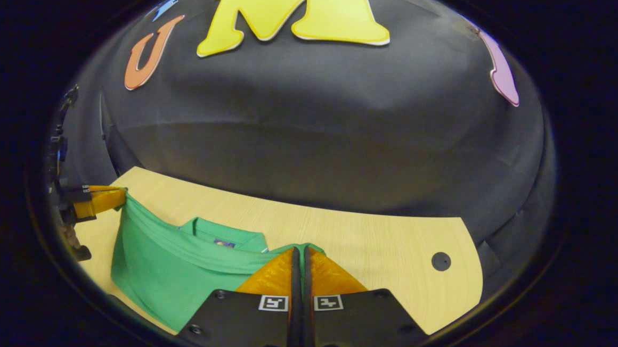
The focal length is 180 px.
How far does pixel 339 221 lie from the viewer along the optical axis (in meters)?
0.319

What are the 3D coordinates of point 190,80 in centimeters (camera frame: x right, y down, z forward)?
(-24.0, -22.1, 23.5)

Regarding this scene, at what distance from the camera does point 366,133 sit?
0.254 metres

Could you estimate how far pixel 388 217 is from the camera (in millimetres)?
328

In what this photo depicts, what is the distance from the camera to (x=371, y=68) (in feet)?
0.633

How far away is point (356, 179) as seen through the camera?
30.8 centimetres

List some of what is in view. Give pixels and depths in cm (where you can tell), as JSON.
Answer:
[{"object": "table", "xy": [373, 234], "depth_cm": 28.7}, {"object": "shirt", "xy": [171, 269]}, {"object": "collar", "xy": [219, 233], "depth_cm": 25.8}]

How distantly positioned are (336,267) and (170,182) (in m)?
0.508

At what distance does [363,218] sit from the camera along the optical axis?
326 millimetres

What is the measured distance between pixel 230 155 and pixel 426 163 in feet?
1.261

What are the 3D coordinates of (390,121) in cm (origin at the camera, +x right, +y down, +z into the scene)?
(12.9, -9.2, 23.4)

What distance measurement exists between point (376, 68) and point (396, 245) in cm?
34.0

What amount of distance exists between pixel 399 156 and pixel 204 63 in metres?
0.416

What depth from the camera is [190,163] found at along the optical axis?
356 mm

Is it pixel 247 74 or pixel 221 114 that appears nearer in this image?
pixel 247 74

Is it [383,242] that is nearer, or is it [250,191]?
[383,242]

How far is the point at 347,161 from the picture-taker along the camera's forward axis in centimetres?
28.9

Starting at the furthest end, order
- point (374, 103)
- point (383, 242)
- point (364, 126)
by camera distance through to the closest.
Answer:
point (383, 242), point (364, 126), point (374, 103)
